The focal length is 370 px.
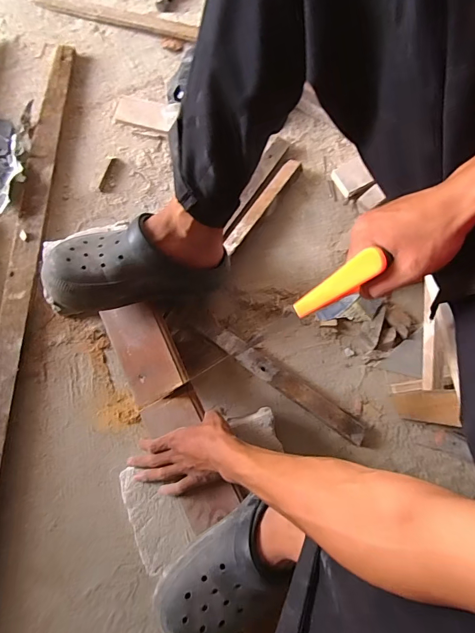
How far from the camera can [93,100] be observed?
0.748 metres

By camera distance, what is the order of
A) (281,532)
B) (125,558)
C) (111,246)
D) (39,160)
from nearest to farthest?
1. (281,532)
2. (111,246)
3. (125,558)
4. (39,160)

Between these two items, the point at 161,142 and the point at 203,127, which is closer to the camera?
the point at 203,127

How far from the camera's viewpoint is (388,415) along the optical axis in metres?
0.635

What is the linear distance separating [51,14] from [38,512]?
38.36 inches

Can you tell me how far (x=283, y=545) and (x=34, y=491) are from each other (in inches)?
16.50

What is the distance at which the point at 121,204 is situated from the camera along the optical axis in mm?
704

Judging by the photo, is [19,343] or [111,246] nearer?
[111,246]

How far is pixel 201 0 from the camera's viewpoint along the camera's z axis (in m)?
0.822

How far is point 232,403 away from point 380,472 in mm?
353

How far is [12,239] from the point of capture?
2.172ft

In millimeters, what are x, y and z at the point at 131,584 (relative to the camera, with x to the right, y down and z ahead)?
(-168, 424, 568)

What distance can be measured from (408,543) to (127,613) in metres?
0.526

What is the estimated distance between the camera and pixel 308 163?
0.731 metres

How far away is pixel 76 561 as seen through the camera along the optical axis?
570 mm

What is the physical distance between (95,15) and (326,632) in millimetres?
1078

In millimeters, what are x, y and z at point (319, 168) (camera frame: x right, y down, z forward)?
(155, -283, 734)

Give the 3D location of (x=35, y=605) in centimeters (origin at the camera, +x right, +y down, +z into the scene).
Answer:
(-31.3, 44.6, 54.8)

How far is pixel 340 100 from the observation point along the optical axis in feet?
1.251

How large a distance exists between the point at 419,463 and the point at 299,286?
35.5 cm

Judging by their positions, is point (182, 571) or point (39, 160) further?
point (39, 160)

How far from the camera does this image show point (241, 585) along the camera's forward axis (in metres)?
0.427

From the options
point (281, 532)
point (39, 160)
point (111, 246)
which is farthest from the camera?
point (39, 160)
